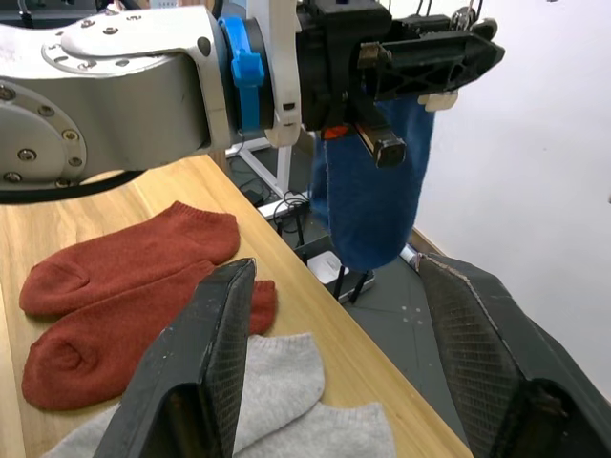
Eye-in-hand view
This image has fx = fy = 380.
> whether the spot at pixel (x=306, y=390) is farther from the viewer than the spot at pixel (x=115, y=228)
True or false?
false
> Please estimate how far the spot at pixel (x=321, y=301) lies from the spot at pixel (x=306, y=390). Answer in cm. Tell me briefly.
Just about 8.6 centimeters.
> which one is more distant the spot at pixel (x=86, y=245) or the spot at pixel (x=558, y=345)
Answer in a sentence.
The spot at pixel (x=86, y=245) is farther.
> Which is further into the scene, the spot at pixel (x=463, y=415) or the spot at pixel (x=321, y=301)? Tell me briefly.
Looks like the spot at pixel (x=321, y=301).
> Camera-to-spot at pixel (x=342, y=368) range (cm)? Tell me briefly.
Somewhere near 29.0 centimeters.
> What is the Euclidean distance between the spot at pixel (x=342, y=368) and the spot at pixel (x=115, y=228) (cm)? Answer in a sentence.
It's about 26.6 centimeters.
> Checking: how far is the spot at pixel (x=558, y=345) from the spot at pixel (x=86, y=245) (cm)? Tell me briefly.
About 37.6 centimeters apart.
